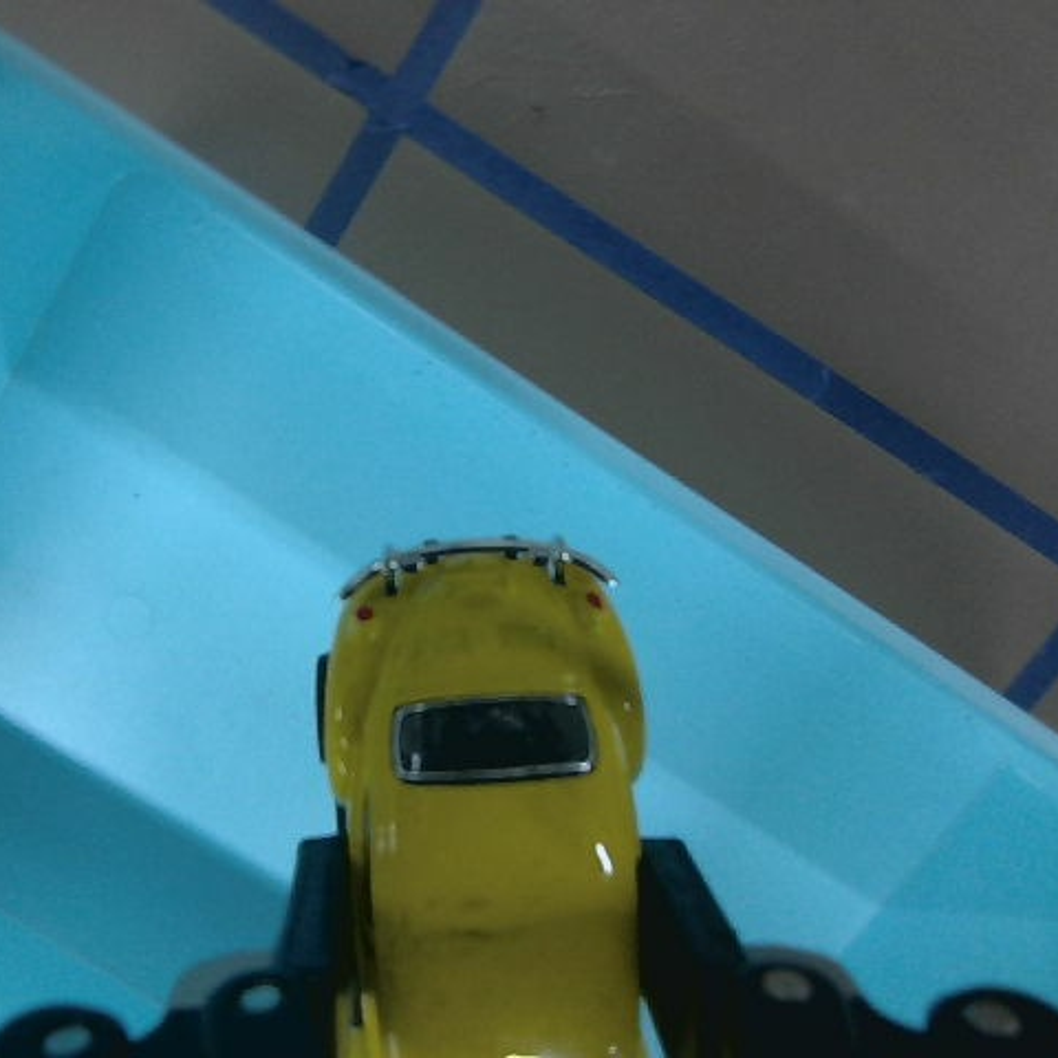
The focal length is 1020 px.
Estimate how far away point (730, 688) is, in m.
0.294
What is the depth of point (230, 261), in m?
0.273
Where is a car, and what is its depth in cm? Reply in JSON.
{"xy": [481, 704], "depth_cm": 13.6}
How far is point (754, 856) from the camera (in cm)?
30.5
